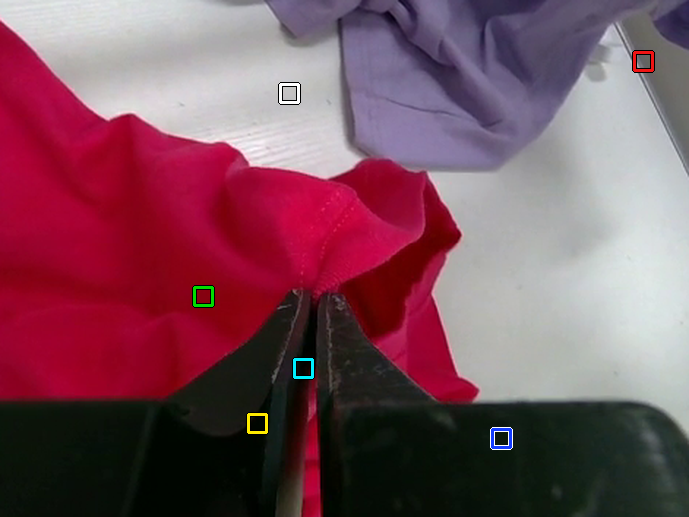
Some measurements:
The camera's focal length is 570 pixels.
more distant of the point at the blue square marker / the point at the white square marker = the point at the white square marker
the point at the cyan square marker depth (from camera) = 0.118 m
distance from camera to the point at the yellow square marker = 0.068 m
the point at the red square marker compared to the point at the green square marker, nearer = the point at the green square marker
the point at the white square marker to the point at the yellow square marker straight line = 0.331 m
